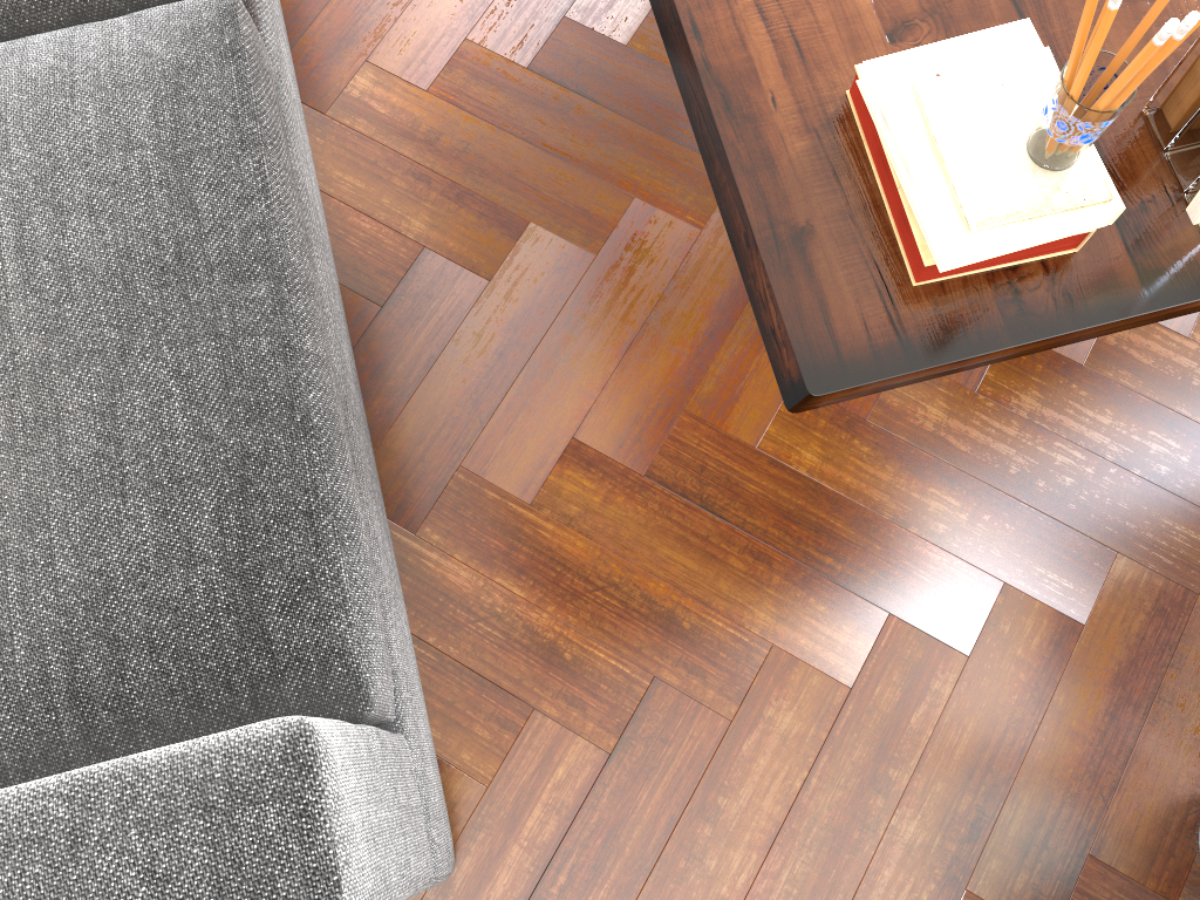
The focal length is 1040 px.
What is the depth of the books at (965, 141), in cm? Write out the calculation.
Edge pixels: (948, 39), (1027, 250)
Real size: about 20.2 cm
Size in pixels = sqrt((1027 - 948)^2 + (250 - 39)^2) = 225 px
Depth = focal length * real size / size in pixels = 1040 * 20.2 / 225 = 93.4 cm
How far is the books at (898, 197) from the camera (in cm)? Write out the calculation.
Edge pixels: (847, 91), (1084, 245)
Real size: about 26.3 cm
Size in pixels = sqrt((1084 - 847)^2 + (245 - 91)^2) = 283 px
Depth = focal length * real size / size in pixels = 1040 * 26.3 / 283 = 96.7 cm
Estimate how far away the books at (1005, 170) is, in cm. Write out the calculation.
Edge pixels: (980, 56), (1043, 217)
Real size: about 15.1 cm
Size in pixels = sqrt((1043 - 980)^2 + (217 - 56)^2) = 173 px
Depth = focal length * real size / size in pixels = 1040 * 15.1 / 173 = 90.8 cm
